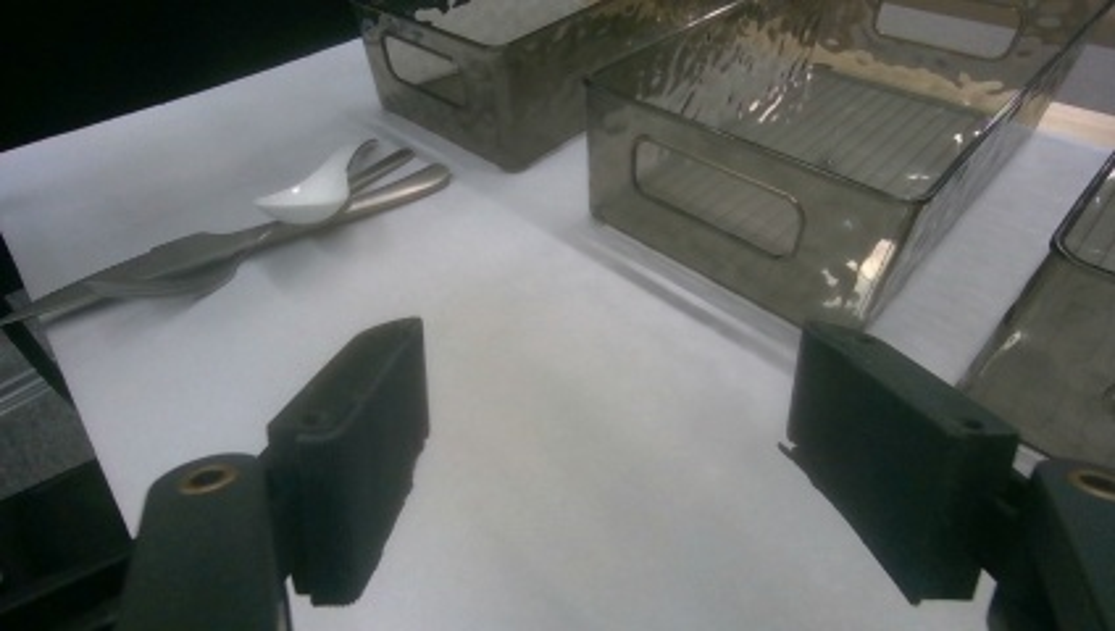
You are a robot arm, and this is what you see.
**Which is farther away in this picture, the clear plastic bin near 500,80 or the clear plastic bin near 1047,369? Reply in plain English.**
The clear plastic bin near 500,80 is farther.

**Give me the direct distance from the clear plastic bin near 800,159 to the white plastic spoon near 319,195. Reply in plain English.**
Estimated: 27.7 centimetres.

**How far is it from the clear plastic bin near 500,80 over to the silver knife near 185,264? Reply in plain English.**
Straight line: 19.1 centimetres.

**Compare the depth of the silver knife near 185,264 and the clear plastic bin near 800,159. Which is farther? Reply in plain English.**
The clear plastic bin lies farther out.

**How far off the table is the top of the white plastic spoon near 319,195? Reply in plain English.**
It reaches 2.7 centimetres.

